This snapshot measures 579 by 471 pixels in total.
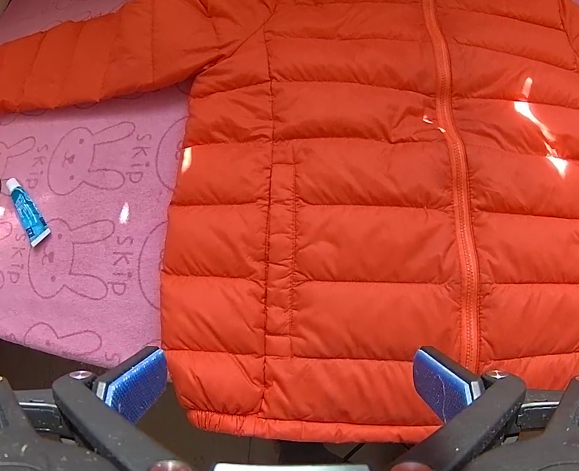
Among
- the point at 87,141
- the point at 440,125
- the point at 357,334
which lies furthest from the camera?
the point at 87,141

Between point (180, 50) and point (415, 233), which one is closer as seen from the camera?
point (415, 233)

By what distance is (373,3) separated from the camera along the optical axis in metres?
0.364

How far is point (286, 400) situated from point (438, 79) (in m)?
0.298

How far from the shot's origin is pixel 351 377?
27.8 centimetres

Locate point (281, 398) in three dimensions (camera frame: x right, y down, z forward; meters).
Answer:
(-0.006, 0.116, 0.279)

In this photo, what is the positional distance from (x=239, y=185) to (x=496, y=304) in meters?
0.216

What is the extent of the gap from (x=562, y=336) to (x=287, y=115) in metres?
0.286

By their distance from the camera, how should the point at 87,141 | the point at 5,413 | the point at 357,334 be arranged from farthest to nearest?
the point at 87,141 → the point at 357,334 → the point at 5,413

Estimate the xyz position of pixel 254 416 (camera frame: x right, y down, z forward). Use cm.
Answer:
(-2.6, 13.3, 28.1)

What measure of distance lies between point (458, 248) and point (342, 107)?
0.145 m

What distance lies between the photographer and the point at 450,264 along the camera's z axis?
286mm

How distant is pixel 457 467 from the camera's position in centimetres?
6.1

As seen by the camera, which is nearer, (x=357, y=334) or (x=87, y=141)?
(x=357, y=334)

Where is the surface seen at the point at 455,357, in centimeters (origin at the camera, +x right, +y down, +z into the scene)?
(12.0, 8.7, 27.0)

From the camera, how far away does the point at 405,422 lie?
27.2cm

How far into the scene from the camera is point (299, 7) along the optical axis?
1.221 ft

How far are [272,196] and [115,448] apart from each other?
260 millimetres

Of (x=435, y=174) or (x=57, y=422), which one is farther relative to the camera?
(x=435, y=174)

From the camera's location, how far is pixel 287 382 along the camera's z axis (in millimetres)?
280

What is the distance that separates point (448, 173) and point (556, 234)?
0.104 m

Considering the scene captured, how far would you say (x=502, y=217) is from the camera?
29.4 centimetres

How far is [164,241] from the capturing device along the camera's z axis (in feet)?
1.128
